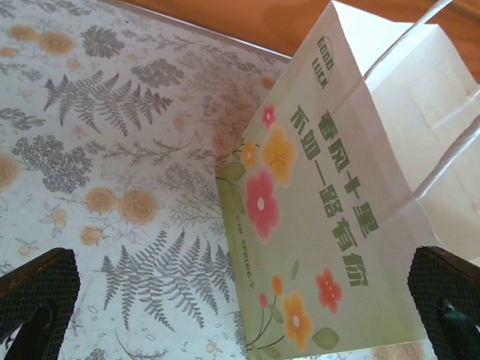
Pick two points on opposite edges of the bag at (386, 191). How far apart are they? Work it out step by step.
Real span ~ 20.5 cm
Edges: (361, 12), (408, 341)
Span in pixels = sqrt((408 - 361)**2 + (341 - 12)**2) = 332 px
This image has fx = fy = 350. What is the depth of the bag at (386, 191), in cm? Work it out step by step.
Depth = focal length * real span / span in pixels = 350 * 20.5 / 332 = 21.6 cm
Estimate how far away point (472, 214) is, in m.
0.243
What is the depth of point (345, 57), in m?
0.224
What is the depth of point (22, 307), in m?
0.073
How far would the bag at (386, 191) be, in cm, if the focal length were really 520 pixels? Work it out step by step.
Depth = focal length * real span / span in pixels = 520 * 20.5 / 332 = 32.1 cm
